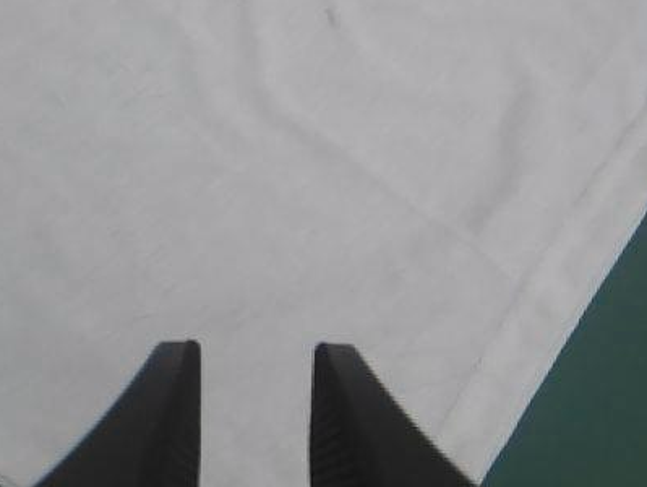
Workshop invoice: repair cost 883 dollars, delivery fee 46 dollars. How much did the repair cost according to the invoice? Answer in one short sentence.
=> The repair cost 883 dollars.
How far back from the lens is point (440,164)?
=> about 308 millimeters
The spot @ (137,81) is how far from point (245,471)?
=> about 143 millimeters
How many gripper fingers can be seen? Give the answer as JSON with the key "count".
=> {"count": 2}
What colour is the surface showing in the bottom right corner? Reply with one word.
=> Green
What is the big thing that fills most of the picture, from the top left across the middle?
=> It is a piece of pale, lightly wrinkled fabric with a hemmed edge.
